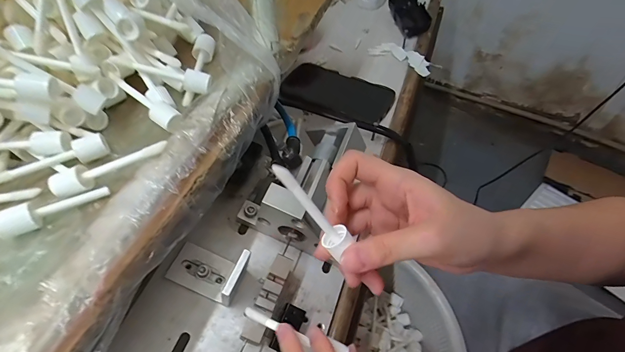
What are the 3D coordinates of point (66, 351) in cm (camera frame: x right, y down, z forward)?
(-12.9, 9.2, 16.9)

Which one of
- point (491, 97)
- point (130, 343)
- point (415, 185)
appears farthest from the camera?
point (491, 97)

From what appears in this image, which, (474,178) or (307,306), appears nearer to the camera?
(307,306)

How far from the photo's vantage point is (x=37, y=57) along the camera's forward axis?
0.813 ft

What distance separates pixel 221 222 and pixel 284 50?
0.178 m

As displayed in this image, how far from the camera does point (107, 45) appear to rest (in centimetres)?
28.7

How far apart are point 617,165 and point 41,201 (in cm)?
166.4

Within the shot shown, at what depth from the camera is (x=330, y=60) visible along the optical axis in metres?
0.556

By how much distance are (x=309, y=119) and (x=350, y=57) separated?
16.9 cm

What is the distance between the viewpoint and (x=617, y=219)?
0.269 m

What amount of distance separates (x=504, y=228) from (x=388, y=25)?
1.625ft

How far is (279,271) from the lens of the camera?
1.009 feet

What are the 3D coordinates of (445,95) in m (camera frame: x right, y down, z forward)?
(0.624, -0.378, 1.518)

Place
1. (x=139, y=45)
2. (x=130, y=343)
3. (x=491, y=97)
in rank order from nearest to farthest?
(x=130, y=343) → (x=139, y=45) → (x=491, y=97)

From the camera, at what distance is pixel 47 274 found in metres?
0.190

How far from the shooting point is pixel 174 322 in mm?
267

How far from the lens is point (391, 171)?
22.0 centimetres

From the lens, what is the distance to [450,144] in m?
1.387

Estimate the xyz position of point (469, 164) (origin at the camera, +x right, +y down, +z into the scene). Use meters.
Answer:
(0.686, -0.051, 1.418)

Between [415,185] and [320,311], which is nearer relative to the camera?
[415,185]

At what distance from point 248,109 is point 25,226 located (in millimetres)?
168

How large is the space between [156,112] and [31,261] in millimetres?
132

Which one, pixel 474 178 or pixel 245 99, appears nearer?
pixel 245 99
